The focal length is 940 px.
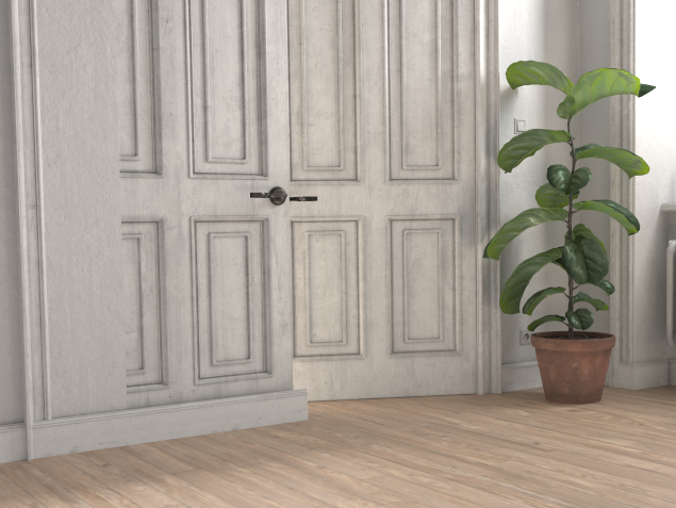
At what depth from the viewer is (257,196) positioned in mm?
3951

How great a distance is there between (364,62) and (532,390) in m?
1.85

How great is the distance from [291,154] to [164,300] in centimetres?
112

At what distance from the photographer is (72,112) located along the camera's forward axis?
3570mm

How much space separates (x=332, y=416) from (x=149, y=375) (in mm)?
881

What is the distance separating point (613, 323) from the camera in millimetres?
4900

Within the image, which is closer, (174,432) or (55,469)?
(55,469)

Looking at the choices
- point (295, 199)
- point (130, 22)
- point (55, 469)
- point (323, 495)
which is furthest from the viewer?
point (295, 199)

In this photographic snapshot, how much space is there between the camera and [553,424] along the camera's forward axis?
157 inches

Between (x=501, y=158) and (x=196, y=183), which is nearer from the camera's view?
(x=196, y=183)

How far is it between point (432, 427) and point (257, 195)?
1.22 metres

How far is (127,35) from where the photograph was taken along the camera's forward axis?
373cm

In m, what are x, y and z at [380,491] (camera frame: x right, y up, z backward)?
(0.13, -0.75, -2.97)

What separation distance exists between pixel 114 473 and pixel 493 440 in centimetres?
146

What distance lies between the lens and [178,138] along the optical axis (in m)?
3.84

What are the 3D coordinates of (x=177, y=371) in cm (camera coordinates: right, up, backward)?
(-66, -48, -384)

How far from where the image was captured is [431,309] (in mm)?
4719

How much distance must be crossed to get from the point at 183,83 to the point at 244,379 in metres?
1.26

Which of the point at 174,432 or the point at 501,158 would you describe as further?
the point at 501,158

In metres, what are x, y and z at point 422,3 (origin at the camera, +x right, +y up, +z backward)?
(0.41, 1.22, -4.68)

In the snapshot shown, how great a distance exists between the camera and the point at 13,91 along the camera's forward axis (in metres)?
3.41

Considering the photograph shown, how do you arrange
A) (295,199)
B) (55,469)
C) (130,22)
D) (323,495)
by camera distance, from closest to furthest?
(323,495) < (55,469) < (130,22) < (295,199)

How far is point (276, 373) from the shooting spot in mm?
4103
